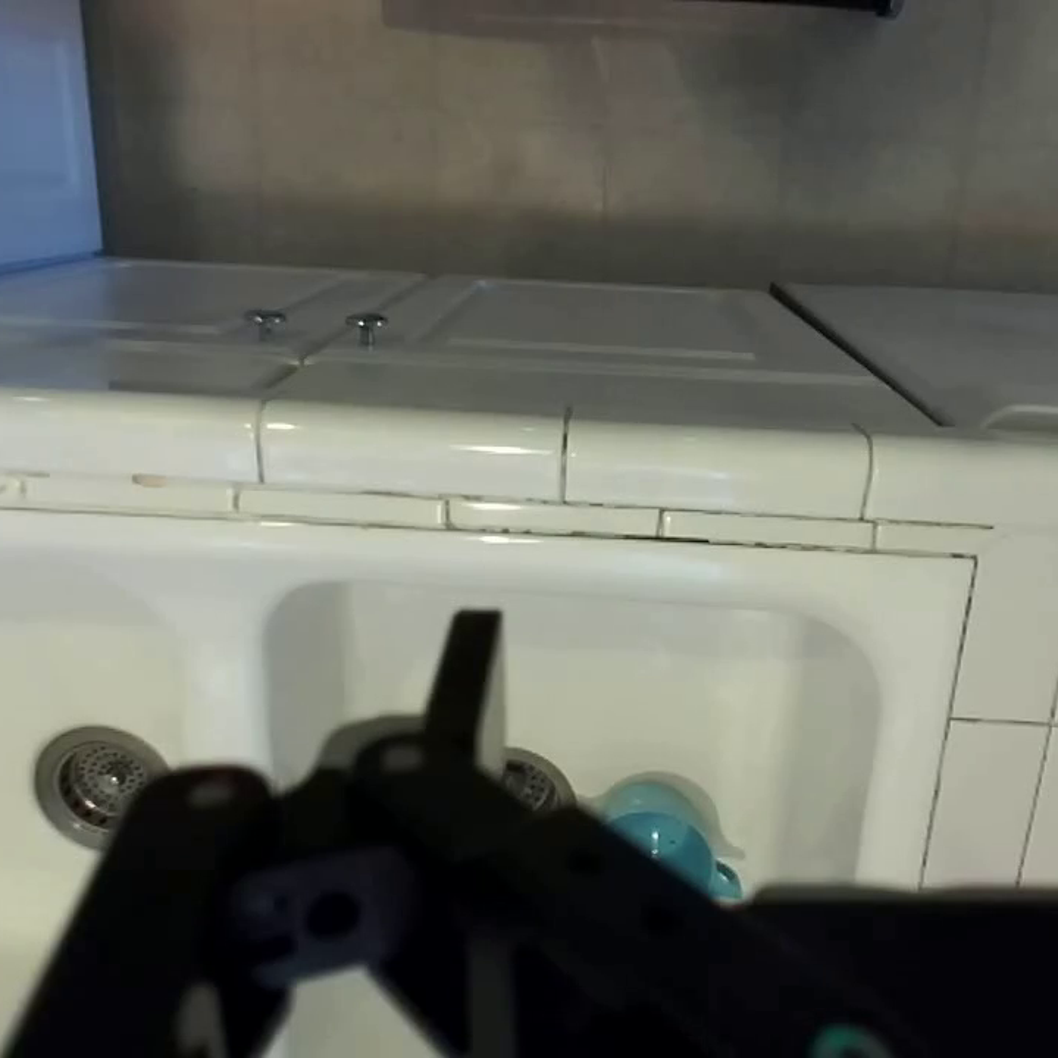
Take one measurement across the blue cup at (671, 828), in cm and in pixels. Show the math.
Physical span ~ 11.4 cm
Edge pixels: (614, 788), (738, 876)
Span in pixels = sqrt((738 - 614)**2 + (876 - 788)**2) = 152 px
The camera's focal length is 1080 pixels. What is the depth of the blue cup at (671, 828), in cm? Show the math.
Distance = focal length * physical span / span in pixels = 1080 * 11.4 / 152 = 81.0 cm
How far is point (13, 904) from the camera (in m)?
0.918
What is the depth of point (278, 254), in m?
1.208
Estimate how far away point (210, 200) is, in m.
1.190
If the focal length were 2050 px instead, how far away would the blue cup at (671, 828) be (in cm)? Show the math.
Distance = focal length * physical span / span in pixels = 2050 * 11.4 / 152 = 153.8 cm
